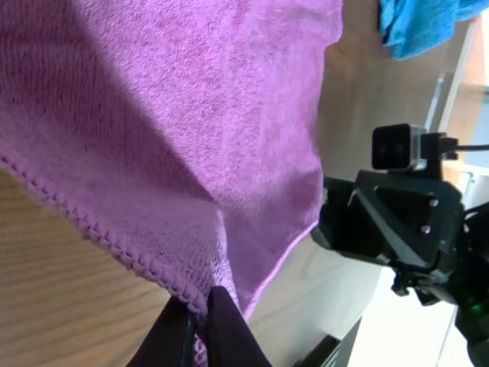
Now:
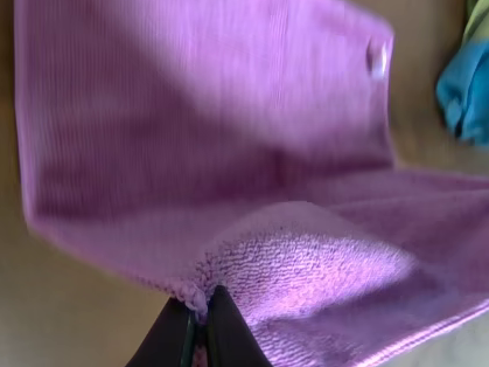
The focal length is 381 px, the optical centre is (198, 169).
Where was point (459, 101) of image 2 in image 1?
[396, 2]
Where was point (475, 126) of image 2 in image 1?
[399, 36]
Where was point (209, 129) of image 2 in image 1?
out of view
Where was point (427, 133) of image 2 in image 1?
[362, 31]
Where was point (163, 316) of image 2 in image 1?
on the gripper
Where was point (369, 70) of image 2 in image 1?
out of view
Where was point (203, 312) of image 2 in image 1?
on the gripper
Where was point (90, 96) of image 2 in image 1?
out of view
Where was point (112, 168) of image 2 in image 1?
out of view
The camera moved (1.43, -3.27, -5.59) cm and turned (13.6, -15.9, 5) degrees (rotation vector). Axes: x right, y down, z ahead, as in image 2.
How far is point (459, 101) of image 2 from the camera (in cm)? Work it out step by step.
Same point in image 1: (396, 2)
Lens distortion: small
Corrected for the turn = (396, 2) rotated by (-13.6, 15.9, -5) degrees = (516, 57)
Parallax in x = 516 - 459 = 57 px
Pixels from centre = 516 - 198 = 318 px
Depth = (focal length × move right - pixels from centre × move ahead) / parallax = (381 × 1.43 - 318 × (-5.59)) / 57 = (544.83 - (-1777.62)) / 57 = 2322.45 / 57 = 40.7 cm
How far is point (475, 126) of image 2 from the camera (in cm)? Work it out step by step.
Same point in image 1: (399, 36)
Lens distortion: small
Corrected for the turn = (399, 36) rotated by (-13.6, 15.9, -5) degrees = (530, 91)
Parallax in x = 530 - 475 = 55 px
Pixels from centre = 530 - 198 = 332 px
Depth = (focal length × move right - pixels from centre × move ahead) / parallax = (381 × 1.43 - 332 × (-5.59)) / 55 = (544.83 - (-1855.88)) / 55 = 2400.71 / 55 = 43.6 cm
